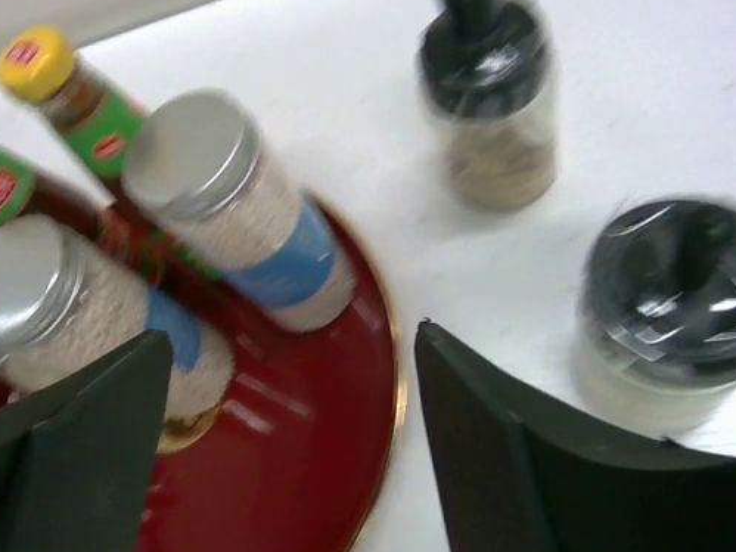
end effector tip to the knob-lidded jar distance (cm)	16
